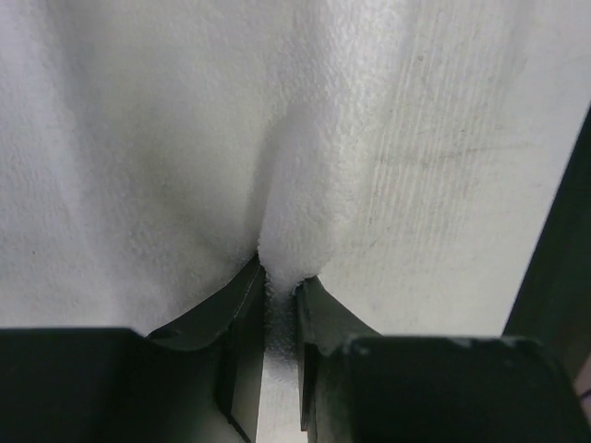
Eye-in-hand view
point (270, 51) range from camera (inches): 5
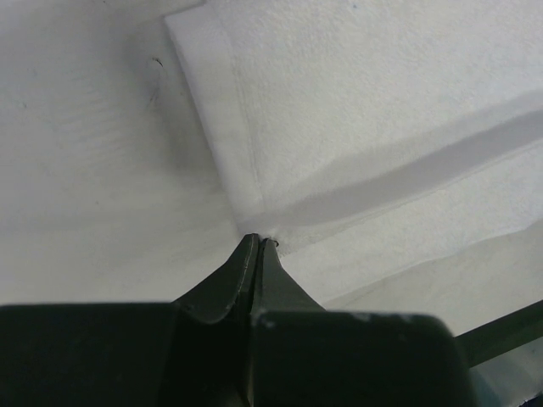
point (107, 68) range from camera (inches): 5
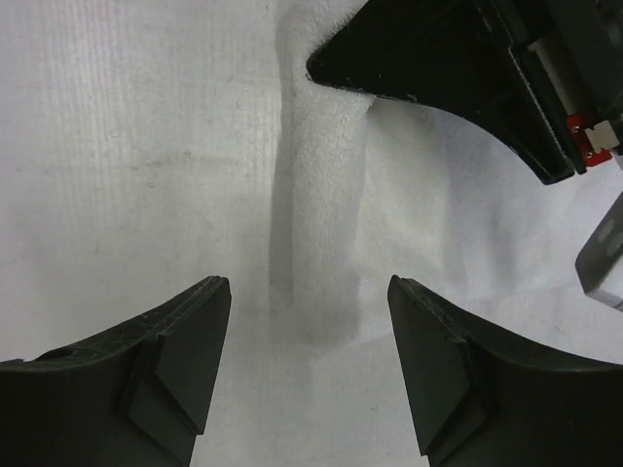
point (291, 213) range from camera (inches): 9
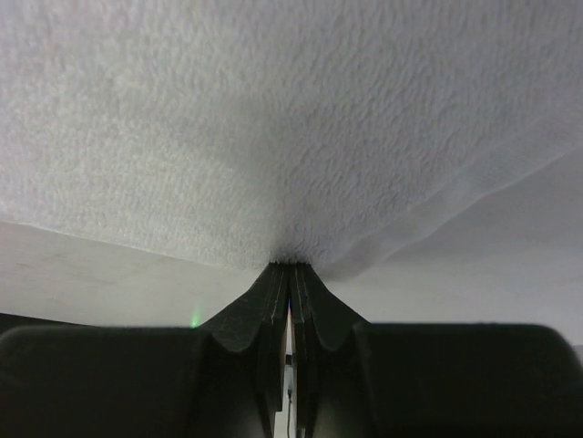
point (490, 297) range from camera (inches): 7
